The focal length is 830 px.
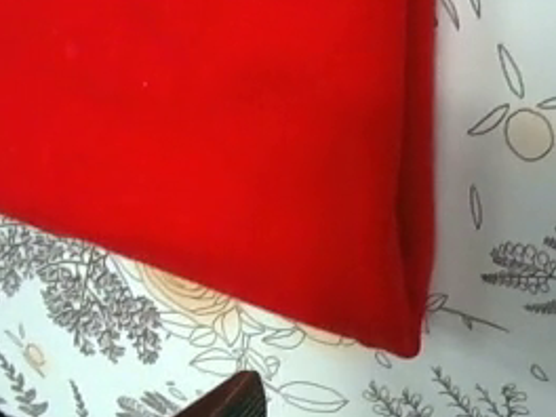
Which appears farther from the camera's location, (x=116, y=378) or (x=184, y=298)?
(x=116, y=378)

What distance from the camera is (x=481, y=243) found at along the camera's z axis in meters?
0.154

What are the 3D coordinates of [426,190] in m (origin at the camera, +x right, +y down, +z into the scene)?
(0.028, -0.003, 0.155)

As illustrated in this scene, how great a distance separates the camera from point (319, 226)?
16.1cm

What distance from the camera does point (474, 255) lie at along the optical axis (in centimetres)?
15.6

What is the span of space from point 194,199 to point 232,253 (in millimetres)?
14

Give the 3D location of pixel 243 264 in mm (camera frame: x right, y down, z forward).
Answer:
(-7, 12, 180)

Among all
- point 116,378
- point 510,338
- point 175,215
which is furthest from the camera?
point 116,378

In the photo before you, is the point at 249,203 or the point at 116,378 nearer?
the point at 249,203

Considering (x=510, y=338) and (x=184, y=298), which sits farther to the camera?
(x=184, y=298)

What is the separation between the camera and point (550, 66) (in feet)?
0.438

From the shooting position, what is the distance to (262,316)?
7.91 inches

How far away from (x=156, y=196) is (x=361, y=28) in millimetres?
68

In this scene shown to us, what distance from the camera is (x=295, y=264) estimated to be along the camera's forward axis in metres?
0.169

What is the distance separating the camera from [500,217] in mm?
150

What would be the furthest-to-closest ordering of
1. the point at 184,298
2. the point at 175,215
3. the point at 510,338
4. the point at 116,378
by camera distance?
1. the point at 116,378
2. the point at 184,298
3. the point at 175,215
4. the point at 510,338

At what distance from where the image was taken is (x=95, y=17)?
17.8 cm

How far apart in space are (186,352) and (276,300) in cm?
5.5

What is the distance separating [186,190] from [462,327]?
0.065 meters

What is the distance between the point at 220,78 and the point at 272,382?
81 mm

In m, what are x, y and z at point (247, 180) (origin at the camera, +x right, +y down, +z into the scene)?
(-0.006, -0.005, 0.169)

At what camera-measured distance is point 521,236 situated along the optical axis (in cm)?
14.8
